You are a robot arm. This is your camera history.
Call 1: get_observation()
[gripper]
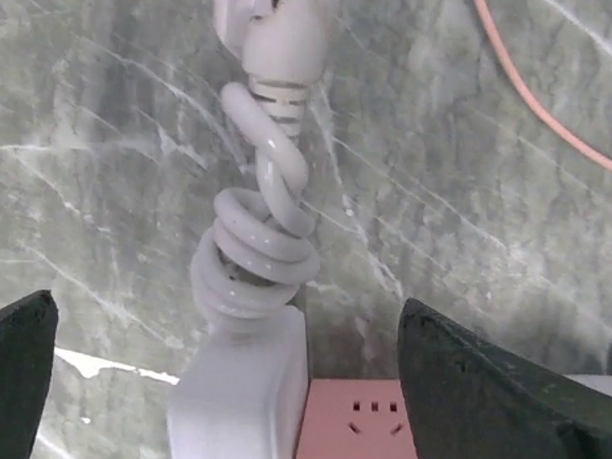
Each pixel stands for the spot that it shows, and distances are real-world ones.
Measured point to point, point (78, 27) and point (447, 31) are 13.2 cm apart.
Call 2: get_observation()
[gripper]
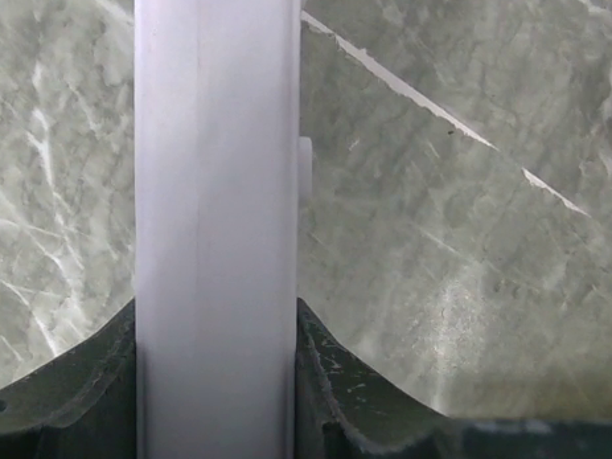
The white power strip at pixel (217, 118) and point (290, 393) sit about 5.4 cm from each other.
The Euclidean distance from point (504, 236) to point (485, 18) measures 7.3 cm.
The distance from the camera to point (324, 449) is 6.5 cm.
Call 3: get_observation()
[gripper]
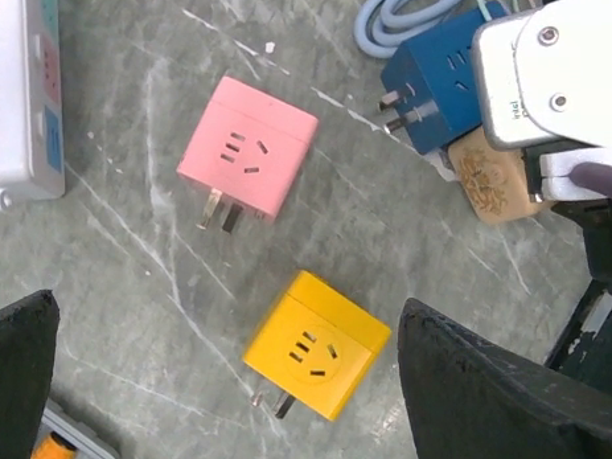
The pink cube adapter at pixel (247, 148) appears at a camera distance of 30.5 cm.
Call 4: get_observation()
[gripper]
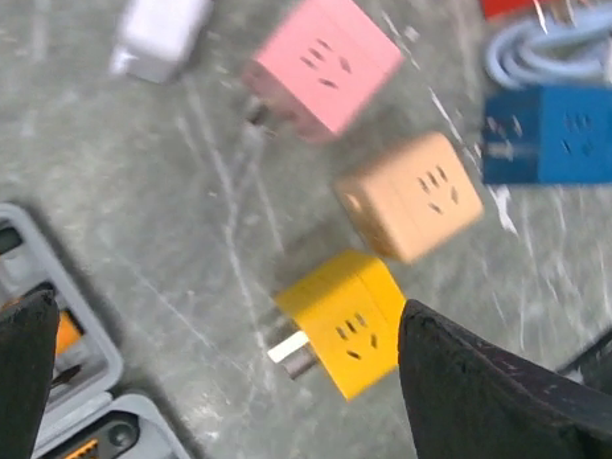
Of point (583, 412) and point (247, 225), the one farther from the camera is point (247, 225).
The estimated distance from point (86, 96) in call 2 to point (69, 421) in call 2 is 15.2 cm.
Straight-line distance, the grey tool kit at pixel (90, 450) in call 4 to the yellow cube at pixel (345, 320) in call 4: 16.6 cm.
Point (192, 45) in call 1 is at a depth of 20.4 cm.
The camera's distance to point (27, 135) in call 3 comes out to 27.5 cm.
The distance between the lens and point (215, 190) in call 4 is 34.9 cm.
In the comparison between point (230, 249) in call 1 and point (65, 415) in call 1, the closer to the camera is point (230, 249) in call 1.
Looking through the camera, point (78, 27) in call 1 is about 20.1 cm away.
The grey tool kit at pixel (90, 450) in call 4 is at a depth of 31.7 cm.
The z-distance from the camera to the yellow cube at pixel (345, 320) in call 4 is 31.4 cm.
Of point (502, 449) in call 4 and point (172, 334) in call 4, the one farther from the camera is point (172, 334) in call 4.
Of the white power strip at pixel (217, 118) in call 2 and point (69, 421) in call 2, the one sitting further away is the white power strip at pixel (217, 118) in call 2.
